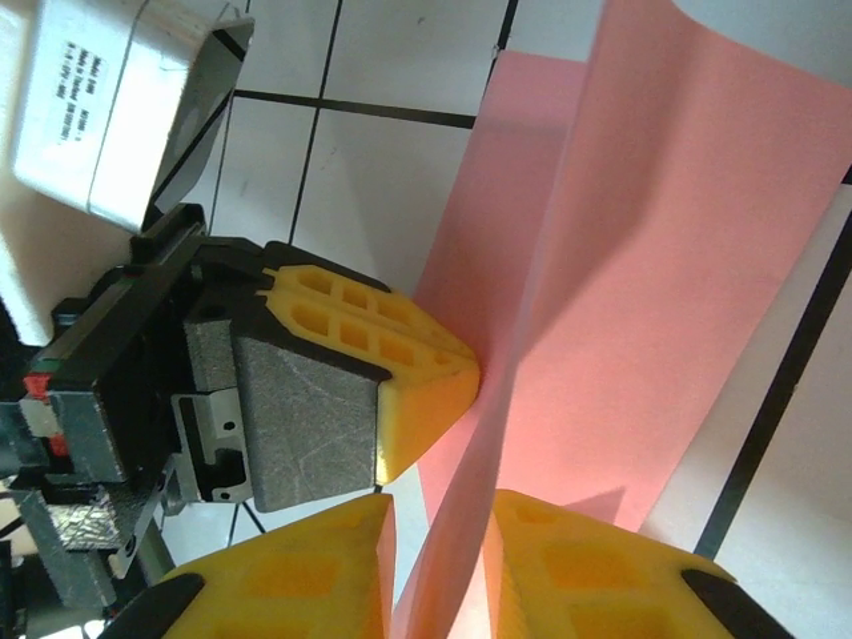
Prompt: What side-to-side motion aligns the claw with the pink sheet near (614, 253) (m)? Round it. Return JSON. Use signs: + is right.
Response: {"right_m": 0.04}

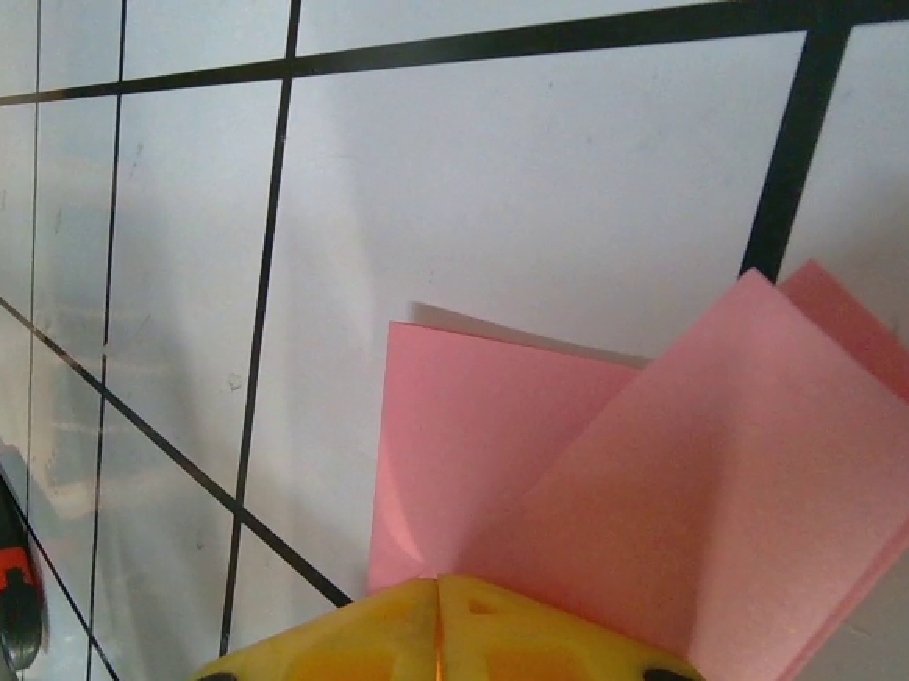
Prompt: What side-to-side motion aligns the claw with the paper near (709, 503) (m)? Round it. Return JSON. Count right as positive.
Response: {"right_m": 0.03}

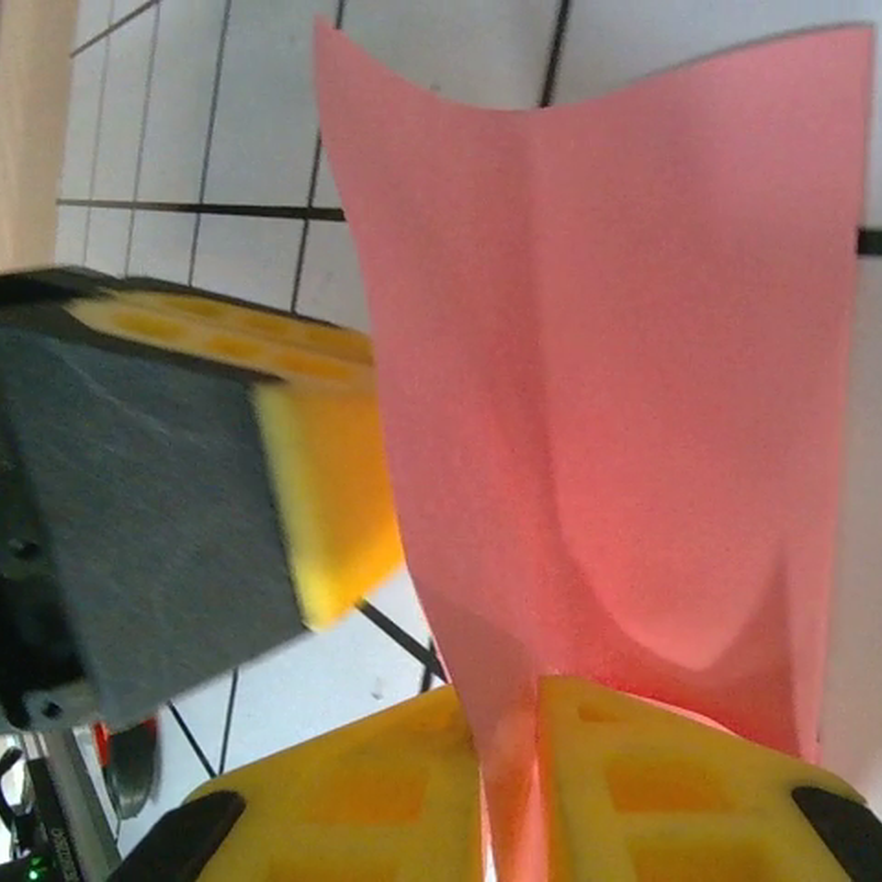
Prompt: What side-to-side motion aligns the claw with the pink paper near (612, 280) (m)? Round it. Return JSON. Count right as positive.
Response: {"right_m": 0.02}

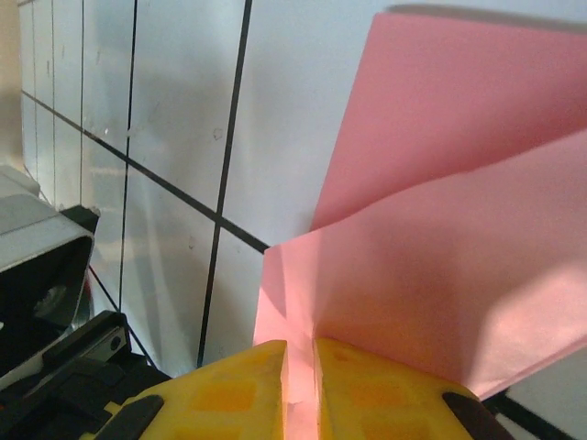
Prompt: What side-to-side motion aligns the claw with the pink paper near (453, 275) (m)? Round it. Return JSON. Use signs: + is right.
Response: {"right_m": 0.03}

